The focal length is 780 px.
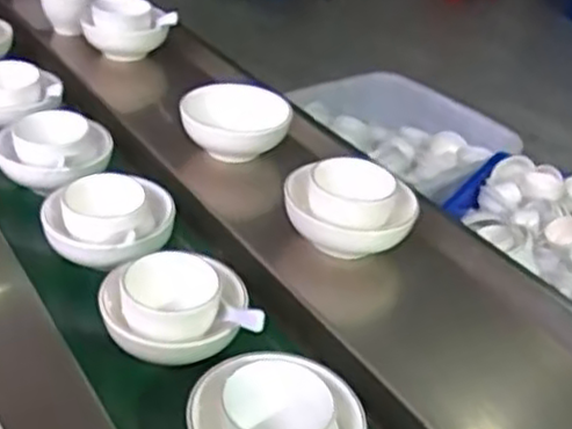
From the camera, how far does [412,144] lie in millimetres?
2086

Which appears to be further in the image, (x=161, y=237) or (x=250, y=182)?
(x=250, y=182)

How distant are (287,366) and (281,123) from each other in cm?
34.0

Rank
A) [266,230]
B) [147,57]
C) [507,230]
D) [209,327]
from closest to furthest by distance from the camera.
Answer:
[209,327], [266,230], [147,57], [507,230]

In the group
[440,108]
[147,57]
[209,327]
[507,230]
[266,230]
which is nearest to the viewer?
[209,327]

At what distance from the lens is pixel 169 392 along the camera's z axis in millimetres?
626

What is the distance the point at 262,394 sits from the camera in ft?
1.790

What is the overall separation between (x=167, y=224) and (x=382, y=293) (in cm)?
20.3

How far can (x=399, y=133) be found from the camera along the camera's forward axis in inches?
83.43

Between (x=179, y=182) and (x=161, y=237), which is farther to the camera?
(x=179, y=182)

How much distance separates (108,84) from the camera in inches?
41.63

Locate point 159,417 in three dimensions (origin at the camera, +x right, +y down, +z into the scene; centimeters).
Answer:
(-10.2, 16.4, 62.5)

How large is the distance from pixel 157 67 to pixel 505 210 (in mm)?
994

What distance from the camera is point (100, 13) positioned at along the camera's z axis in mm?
998

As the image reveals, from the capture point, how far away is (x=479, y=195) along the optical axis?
5.859ft

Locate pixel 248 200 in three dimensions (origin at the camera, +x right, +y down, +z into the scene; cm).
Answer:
(-4.0, -1.6, 83.8)

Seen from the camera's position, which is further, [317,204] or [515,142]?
[515,142]

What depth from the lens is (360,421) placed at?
522 mm

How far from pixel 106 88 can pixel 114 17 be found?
0.108 meters

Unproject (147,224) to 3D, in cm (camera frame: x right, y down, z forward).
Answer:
(-12.3, 0.9, 68.8)

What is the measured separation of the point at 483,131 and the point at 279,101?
4.577ft

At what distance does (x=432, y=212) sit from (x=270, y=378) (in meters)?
0.248

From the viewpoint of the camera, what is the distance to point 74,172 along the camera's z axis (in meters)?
0.753
